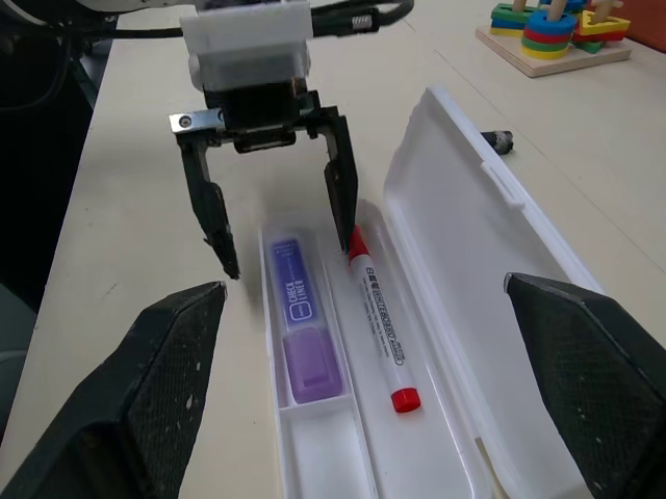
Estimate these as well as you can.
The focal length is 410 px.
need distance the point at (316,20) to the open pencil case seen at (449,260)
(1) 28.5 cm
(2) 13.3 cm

2

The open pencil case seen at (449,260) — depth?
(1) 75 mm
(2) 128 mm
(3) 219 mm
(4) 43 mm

3

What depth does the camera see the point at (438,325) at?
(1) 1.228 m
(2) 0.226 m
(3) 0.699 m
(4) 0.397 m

2

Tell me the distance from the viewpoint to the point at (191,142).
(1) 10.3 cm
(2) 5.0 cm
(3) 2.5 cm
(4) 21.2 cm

4

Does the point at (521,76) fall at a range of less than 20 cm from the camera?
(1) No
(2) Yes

1

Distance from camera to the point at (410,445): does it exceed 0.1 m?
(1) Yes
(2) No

1

